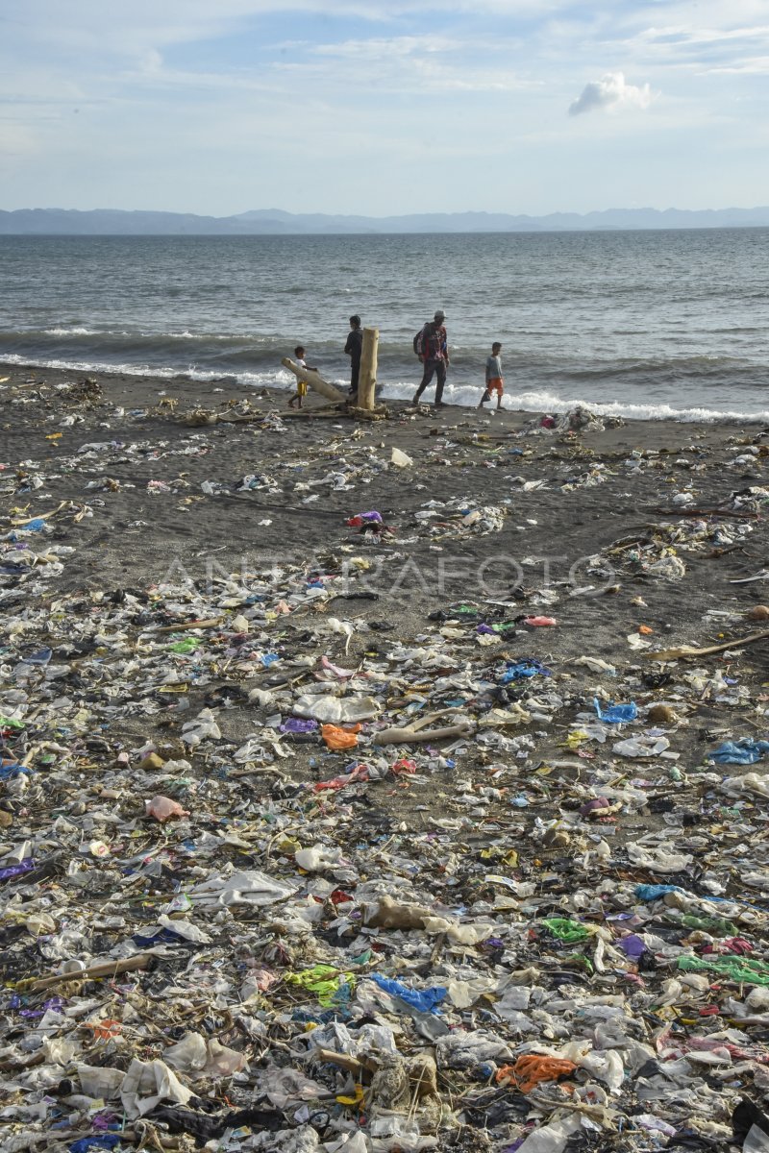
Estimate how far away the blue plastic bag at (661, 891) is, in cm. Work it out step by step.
Endpoints: (634, 893), (683, 893)
Actual size ≈ 19.4 cm
Size in pixels = 683 - 634 = 49 px
Focal length ≈ 990 px
Depth = focal length · actual size / size in pixels = 990 · 19.4 / 49 = 392.0 cm
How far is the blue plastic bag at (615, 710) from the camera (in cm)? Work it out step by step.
Endpoints: (594, 709), (638, 713)
Actual size ≈ 24.6 cm
Size in pixels = √((638 - 594)² + (713 - 709)²) = 44 px
Depth = focal length · actual size / size in pixels = 990 · 24.6 / 44 = 553.5 cm
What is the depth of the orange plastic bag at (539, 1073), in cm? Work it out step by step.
Endpoints: (495, 1078), (576, 1064)
Actual size ≈ 24.4 cm
Size in pixels = √((576 - 495)² + (1078 - 1064)²) = 82 px
Depth = focal length · actual size / size in pixels = 990 · 24.4 / 82 = 294.6 cm
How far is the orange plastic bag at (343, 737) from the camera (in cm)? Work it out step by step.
Endpoints: (320, 727), (361, 727)
Actual size ≈ 22.1 cm
Size in pixels = 361 - 320 = 41 px
Depth = focal length · actual size / size in pixels = 990 · 22.1 / 41 = 533.6 cm
